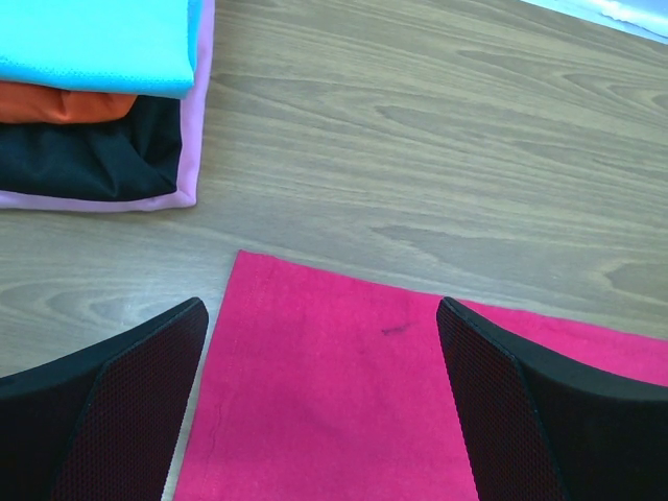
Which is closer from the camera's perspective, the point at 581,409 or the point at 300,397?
the point at 581,409

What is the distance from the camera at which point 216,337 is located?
249 millimetres

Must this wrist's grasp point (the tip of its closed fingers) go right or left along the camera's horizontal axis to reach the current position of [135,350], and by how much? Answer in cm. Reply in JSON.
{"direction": "left", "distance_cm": 4.2}

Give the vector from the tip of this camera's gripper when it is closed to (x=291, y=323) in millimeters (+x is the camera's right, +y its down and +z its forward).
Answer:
(-22, 24, 110)

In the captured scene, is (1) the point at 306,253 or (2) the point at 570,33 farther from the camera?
(2) the point at 570,33

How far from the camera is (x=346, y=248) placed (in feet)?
0.91

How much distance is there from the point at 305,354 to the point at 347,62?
0.709 ft

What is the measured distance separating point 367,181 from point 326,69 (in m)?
0.09

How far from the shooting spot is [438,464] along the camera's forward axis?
25.9cm

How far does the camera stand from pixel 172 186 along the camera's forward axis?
0.741 ft

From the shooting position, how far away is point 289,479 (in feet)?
0.79

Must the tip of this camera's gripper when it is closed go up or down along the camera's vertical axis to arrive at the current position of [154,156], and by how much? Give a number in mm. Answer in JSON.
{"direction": "up", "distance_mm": 74}

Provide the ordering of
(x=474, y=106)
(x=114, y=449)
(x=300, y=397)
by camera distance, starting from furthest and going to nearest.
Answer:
(x=474, y=106)
(x=300, y=397)
(x=114, y=449)

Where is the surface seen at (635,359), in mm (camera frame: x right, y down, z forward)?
(222, 77, 301)

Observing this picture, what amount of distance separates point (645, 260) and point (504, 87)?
17.9 centimetres

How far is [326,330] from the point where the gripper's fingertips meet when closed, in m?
0.12

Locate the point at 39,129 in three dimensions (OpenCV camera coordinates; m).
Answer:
(-0.150, -0.063, 0.203)

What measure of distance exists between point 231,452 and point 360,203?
0.18 metres

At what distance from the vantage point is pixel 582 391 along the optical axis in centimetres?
6.4

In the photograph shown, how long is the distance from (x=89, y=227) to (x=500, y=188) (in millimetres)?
286

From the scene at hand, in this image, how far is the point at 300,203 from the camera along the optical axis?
278 mm

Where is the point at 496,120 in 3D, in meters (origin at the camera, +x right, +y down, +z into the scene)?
(0.127, -0.107, 0.323)

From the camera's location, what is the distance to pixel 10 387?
0.07 m

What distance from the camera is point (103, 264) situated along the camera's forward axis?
247 millimetres

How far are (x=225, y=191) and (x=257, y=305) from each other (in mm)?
78

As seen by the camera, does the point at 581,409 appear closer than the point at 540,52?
Yes

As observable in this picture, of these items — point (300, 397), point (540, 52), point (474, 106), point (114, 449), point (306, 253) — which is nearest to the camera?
point (114, 449)
